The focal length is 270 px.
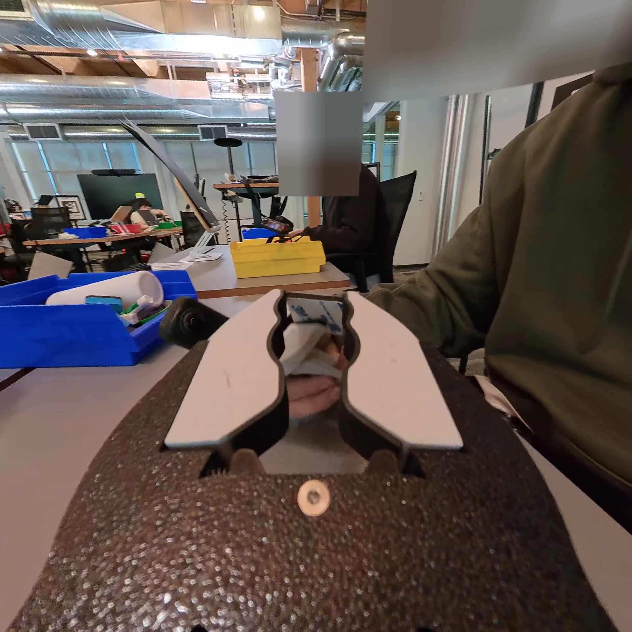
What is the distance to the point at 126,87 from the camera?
168.34 inches

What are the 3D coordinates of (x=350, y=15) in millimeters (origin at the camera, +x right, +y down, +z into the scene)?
(408, -3530, 3113)

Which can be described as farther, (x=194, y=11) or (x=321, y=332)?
(x=194, y=11)

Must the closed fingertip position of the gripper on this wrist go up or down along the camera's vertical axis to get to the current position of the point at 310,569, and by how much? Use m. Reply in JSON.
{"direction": "down", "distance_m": 0.050}

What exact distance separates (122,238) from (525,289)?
353.3 cm

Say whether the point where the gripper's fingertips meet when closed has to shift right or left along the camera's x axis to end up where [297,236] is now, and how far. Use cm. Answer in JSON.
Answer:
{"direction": "left", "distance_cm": 6.1}

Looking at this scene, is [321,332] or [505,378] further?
[505,378]

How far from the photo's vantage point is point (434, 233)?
13.014 ft

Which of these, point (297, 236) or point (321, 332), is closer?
point (321, 332)

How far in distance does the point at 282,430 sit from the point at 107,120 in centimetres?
729.1

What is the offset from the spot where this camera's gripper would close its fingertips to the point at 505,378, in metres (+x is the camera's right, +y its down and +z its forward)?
(0.221, 0.083, 0.166)

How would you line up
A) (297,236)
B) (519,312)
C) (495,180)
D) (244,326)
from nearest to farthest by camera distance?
(244,326) → (519,312) → (495,180) → (297,236)

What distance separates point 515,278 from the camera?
0.301 meters

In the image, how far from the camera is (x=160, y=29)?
2.617m

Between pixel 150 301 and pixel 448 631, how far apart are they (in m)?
0.533

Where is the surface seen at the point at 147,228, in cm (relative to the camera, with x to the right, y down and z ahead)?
(-257.7, -133.2, 405.8)

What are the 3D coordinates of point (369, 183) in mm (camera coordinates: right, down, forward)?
(216, -536, 1073)

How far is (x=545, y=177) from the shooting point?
0.271 m

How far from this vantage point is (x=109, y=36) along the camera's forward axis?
2.615 meters

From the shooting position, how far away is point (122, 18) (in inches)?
98.77

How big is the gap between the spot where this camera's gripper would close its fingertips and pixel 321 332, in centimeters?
2.7

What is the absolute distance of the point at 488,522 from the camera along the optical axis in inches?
1.81

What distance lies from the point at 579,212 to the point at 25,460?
563 mm

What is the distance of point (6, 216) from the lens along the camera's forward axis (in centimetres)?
241.7

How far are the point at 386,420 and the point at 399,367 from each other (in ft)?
0.066

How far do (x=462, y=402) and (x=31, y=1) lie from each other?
4.437m

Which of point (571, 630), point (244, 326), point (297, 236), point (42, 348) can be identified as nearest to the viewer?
point (571, 630)
